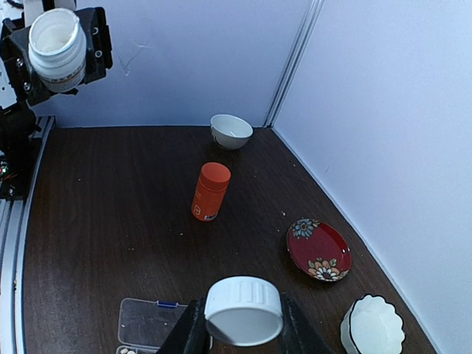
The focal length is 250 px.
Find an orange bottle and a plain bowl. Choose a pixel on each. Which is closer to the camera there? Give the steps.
Orange bottle: pixel (215, 175), depth ~ 41.9 cm
Plain bowl: pixel (228, 125), depth ~ 69.8 cm
Comparison: 41.9 < 69.8
Closer: orange bottle
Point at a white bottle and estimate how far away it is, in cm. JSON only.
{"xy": [57, 40], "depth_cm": 8.3}
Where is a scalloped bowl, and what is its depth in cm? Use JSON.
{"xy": [371, 324], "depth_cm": 37.0}
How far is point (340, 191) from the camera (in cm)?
65.6
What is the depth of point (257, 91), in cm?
81.5
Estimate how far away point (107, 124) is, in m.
0.662
